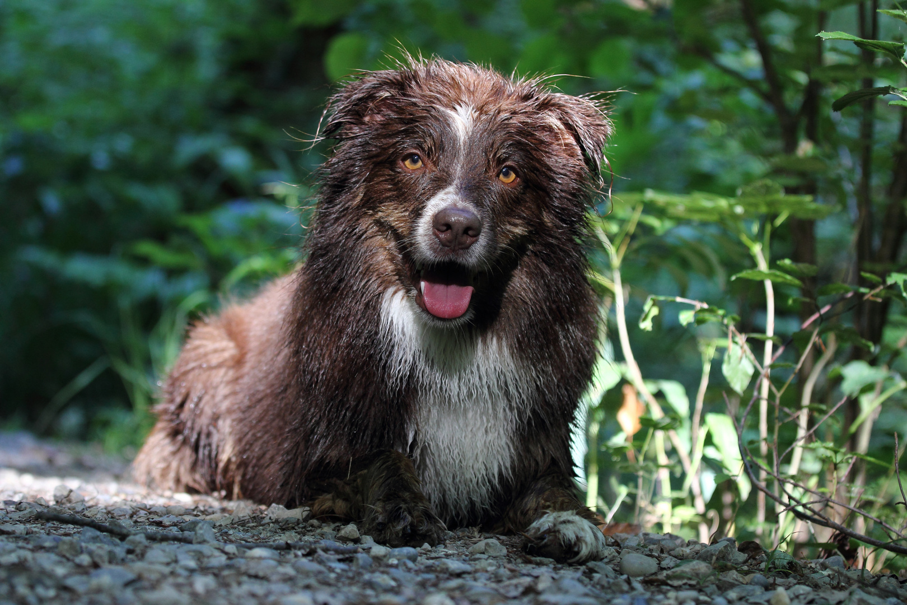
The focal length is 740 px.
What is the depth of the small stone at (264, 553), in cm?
212.9
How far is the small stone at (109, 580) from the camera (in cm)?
176.5
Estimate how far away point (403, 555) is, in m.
2.328
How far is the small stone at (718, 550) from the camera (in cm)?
265.4
